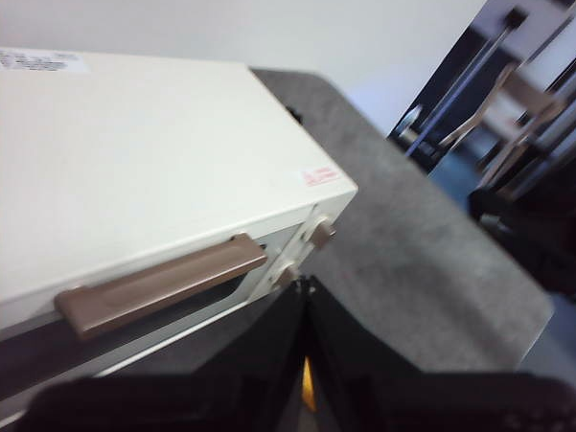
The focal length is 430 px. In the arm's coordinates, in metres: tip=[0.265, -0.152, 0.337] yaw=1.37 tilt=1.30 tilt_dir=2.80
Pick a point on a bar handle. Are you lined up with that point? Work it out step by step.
Bar handle: pixel (159, 284)
Where the gripper would land if it went straight down: below the image
Gap right in the image ≈ -0.036 m
Gap up in the image ≈ 0.097 m
Image right, in the arm's axes = (cos(yaw), sin(yaw)) = (cos(1.37), sin(1.37)) = (0.199, 0.980)
Image up, in the arm's axes = (-sin(yaw), cos(yaw)) = (-0.980, 0.199)
Move = gap right × image right + gap up × image up = -0.036 × (0.199, 0.980) + 0.097 × (-0.980, 0.199) = (-0.102, -0.016) m
Target = tip + move = (0.265, -0.152) + (-0.102, -0.016) = (0.163, -0.168) m
Length of the move = √((-0.102)² + (-0.016)²) = 0.103 m
Lined up (within 0.02 m)? 0.103 ≥ 0.02, so no
